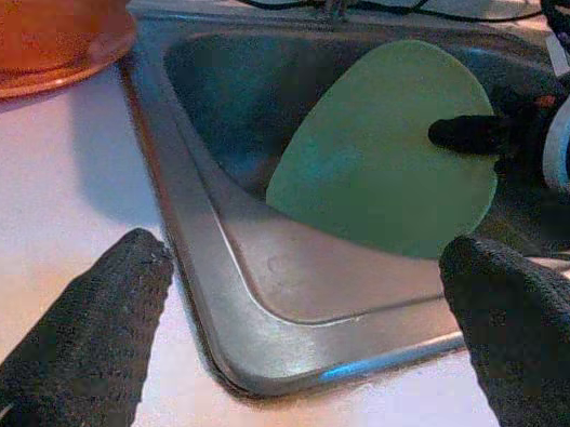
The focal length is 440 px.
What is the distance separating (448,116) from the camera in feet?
1.087

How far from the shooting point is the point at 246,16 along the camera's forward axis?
459 millimetres

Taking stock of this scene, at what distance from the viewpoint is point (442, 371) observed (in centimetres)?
14.5

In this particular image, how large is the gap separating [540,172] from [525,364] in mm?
234

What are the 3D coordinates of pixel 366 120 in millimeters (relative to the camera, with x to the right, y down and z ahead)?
(70, -80, 385)

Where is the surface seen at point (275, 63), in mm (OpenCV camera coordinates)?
(-11, -155, 456)

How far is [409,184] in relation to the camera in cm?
33.8

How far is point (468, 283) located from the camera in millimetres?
92

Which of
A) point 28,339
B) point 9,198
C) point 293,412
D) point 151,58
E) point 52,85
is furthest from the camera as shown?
point 151,58

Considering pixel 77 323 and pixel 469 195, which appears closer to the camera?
pixel 77 323

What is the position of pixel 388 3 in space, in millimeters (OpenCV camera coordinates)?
(138, -279, 594)

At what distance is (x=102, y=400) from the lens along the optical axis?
65mm

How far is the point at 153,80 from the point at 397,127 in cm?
19.6

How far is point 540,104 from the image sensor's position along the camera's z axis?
0.272 meters

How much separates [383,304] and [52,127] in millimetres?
176

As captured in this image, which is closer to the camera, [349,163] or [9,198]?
[9,198]

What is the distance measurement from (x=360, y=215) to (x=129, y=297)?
29.1 cm

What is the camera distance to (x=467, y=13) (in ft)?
2.116

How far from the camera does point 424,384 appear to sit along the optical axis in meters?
0.140

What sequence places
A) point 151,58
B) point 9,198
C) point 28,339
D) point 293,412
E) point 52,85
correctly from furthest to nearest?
1. point 151,58
2. point 52,85
3. point 9,198
4. point 293,412
5. point 28,339

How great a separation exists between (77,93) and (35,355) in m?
0.221

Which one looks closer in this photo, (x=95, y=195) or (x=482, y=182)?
(x=95, y=195)

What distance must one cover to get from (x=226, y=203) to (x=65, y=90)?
131 mm
